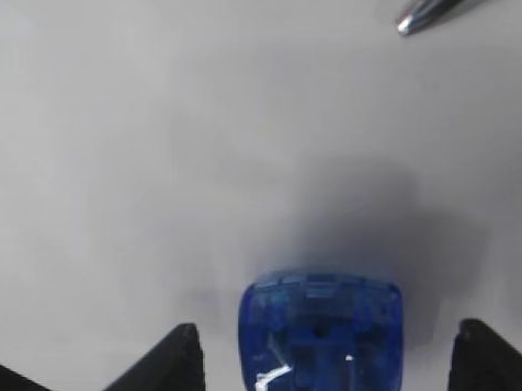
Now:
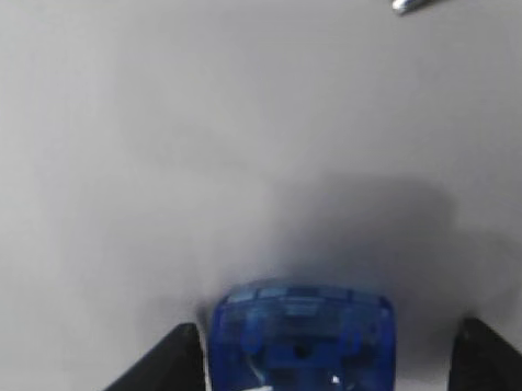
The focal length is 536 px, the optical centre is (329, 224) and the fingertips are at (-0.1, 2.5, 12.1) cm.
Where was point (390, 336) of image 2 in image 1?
[399, 318]
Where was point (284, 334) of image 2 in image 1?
[305, 315]
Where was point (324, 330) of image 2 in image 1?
[340, 311]
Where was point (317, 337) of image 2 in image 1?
[334, 318]
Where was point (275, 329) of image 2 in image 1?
[297, 310]
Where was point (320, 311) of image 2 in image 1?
[337, 294]
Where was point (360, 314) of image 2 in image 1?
[371, 298]
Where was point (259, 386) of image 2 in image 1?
[282, 363]
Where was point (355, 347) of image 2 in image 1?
[367, 327]
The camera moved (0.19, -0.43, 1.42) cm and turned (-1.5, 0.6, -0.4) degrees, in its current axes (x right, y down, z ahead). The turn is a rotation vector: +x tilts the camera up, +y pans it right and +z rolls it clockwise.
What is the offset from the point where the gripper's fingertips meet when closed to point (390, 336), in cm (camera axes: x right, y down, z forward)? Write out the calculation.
Match in image 1: (399, 318)
Lens distortion: small
With the camera's turn undone = (399, 318) rotated by (1.5, -0.6, 0.4) degrees = (392, 304)
Disparity in y = 304 - 336 = -32 px
Pixels from centre = 304 - 224 = 80 px
Depth = (focal length * move down - pixels from centre * move ahead) / disparity = (536 * (-0.43) - 80 * 1.42) / (-32) = (-230.48 - 113.6) / (-32) = -344.08 / (-32) = 10.8 cm
Right of the camera = (x - centre x) * depth / focal length = (390 - 329) * 10.8 / 536 = 1.2 cm
Down from the camera = (y - centre y) * depth / focal length = (336 - 224) * 10.8 / 536 = 2.3 cm
From the fingertips = (right, down, depth) - fingertips = (1.2, 2.3, 10.8) - (-0.1, 2.5, 12.1) = (1.3, -0.2, -1.3) cm
Would the fingertips close on that exact spot? yes
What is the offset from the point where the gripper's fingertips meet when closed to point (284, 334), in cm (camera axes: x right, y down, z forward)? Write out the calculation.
Match in image 1: (305, 315)
Lens distortion: small
With the camera's turn undone = (305, 315) rotated by (1.5, -0.6, 0.4) degrees = (299, 300)
Disparity in y = 300 - 334 = -34 px
Pixels from centre = 300 - 224 = 76 px
Depth = (focal length * move down - pixels from centre * move ahead) / disparity = (536 * (-0.43) - 76 * 1.42) / (-34) = (-230.48 - 107.92) / (-34) = -338.4 / (-34) = 10.0 cm
Right of the camera = (x - centre x) * depth / focal length = (284 - 329) * 10.0 / 536 = -0.8 cm
Down from the camera = (y - centre y) * depth / focal length = (334 - 224) * 10.0 / 536 = 2.1 cm
From the fingertips = (right, down, depth) - fingertips = (-0.8, 2.1, 10.0) - (-0.1, 2.5, 12.1) = (-0.7, -0.4, -2.1) cm
Would the fingertips close on that exact spot? maybe
